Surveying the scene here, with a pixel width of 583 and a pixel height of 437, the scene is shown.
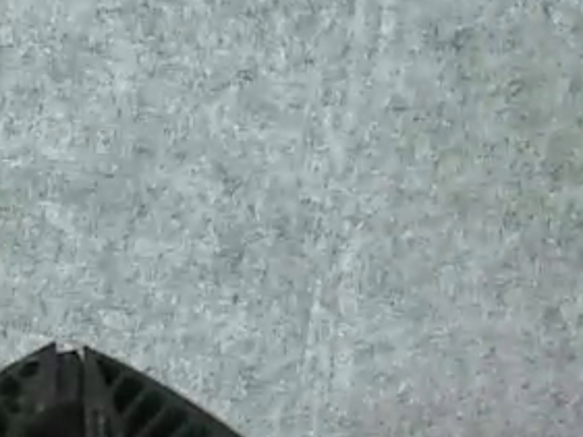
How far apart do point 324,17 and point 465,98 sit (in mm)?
46

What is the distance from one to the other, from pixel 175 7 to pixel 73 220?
0.07 meters

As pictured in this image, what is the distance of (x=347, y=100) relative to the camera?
0.884 ft

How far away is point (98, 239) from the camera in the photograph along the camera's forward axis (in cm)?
26.1

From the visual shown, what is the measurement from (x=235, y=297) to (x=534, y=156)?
93 millimetres

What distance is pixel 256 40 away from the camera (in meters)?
0.26

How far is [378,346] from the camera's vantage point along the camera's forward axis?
278mm

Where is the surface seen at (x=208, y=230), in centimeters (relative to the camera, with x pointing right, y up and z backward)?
(-2.3, -0.3, -26.6)

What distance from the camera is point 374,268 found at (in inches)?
10.85

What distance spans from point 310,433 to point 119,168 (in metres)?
0.10

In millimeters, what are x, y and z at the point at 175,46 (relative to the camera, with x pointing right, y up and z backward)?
(-32, 48, -259)

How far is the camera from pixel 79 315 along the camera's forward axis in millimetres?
262

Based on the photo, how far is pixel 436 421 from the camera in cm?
28.4

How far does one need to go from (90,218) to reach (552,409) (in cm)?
14.6

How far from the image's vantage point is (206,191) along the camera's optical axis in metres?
0.27

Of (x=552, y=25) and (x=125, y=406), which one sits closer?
(x=125, y=406)

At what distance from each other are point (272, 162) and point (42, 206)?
66mm

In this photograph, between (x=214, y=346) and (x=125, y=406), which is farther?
(x=214, y=346)

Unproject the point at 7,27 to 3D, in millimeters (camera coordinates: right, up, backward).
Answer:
(-77, 52, -251)

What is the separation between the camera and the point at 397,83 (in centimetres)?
27.2

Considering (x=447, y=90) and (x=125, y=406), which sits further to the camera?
(x=447, y=90)
